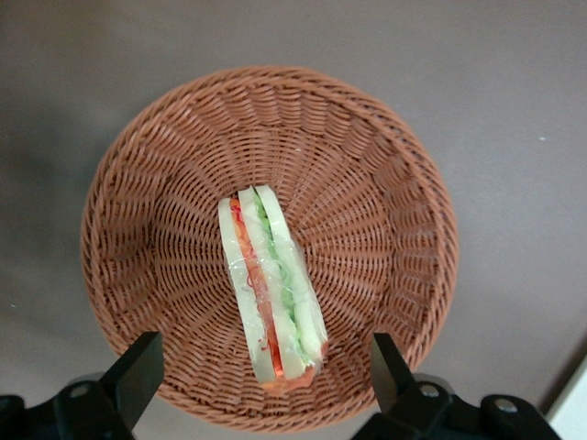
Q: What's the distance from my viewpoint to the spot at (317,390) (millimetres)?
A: 308
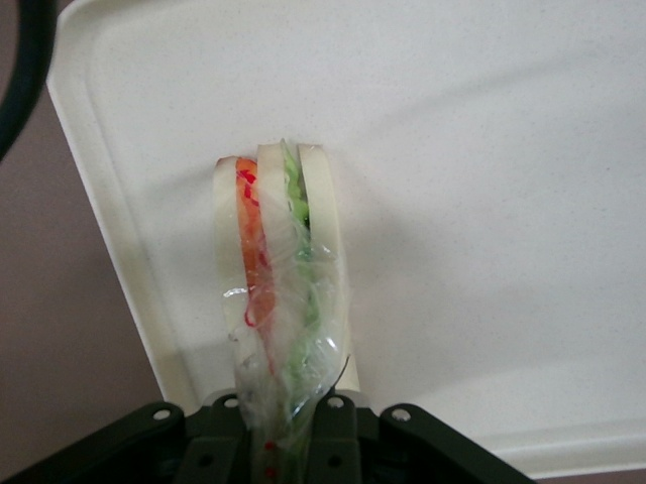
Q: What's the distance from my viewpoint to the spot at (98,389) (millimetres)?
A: 228
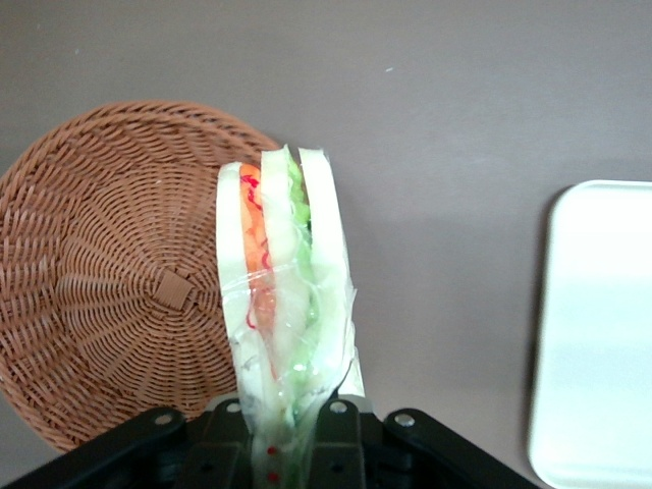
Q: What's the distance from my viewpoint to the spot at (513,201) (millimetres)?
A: 330
